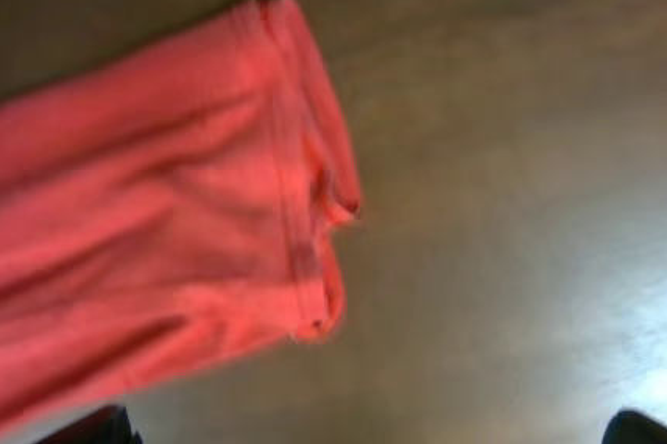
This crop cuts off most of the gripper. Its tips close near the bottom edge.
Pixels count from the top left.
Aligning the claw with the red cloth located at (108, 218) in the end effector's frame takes 15.0 cm to the left and 3.3 cm down.
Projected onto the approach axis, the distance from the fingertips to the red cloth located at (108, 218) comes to 19.7 cm.
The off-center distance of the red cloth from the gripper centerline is 15.0 cm to the left.
